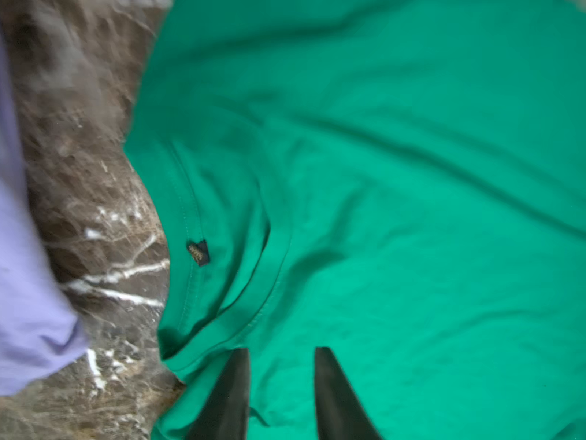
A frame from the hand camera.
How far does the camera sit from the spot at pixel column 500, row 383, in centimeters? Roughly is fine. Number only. 28
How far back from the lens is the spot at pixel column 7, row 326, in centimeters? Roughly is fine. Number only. 13
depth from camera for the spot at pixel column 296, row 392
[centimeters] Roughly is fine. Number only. 22
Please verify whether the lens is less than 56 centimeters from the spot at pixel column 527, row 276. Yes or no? Yes
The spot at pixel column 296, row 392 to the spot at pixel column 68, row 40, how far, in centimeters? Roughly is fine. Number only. 29
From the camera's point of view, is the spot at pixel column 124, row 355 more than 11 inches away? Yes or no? No
